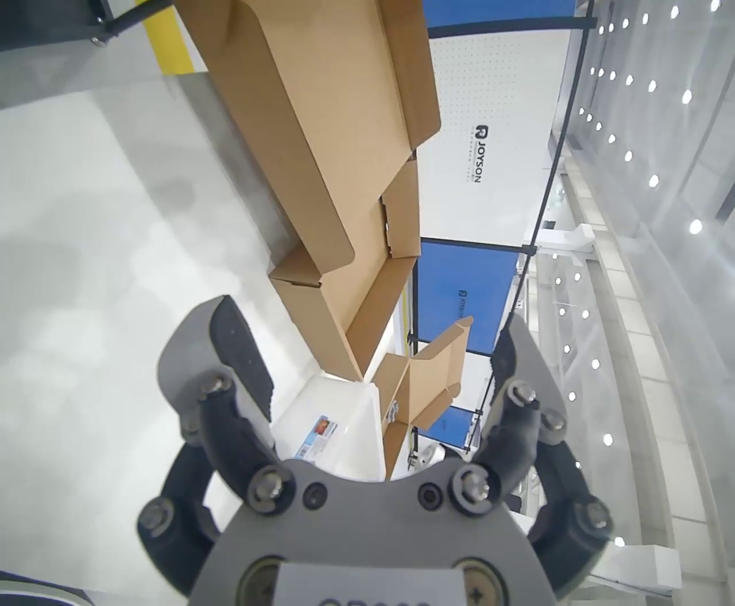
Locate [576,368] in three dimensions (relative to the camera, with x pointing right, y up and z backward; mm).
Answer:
(3714, -1160, -4827)

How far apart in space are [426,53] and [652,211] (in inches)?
236.63

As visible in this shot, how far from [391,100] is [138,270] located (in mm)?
369

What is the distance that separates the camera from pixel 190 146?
8.04 inches

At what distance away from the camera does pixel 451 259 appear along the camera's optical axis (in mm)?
2577

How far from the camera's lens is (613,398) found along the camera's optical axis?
4.087 m

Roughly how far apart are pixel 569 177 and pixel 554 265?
2.054 m

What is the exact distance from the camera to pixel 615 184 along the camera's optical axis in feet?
16.580

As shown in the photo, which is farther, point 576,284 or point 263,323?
point 576,284

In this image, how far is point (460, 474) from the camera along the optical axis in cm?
6.0

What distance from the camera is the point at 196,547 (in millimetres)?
63

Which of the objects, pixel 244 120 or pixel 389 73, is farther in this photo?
pixel 389 73

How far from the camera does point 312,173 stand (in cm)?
20.3

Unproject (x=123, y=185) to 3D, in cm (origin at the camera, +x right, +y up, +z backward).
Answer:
(-16.2, 7.8, -17.0)

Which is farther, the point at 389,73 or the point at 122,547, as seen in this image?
the point at 389,73

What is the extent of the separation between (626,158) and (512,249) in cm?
481.4

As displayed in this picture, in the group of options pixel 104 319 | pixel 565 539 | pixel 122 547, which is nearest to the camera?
pixel 565 539

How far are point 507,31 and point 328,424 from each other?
94.15 inches

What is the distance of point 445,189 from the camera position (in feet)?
7.138

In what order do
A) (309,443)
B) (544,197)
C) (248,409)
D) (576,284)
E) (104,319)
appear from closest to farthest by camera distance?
(248,409) < (104,319) < (309,443) < (544,197) < (576,284)

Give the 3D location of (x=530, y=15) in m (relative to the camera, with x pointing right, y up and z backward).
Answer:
(0.954, 1.733, -1.481)

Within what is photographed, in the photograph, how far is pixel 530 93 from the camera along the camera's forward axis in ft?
5.612

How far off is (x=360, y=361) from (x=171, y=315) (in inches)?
11.20
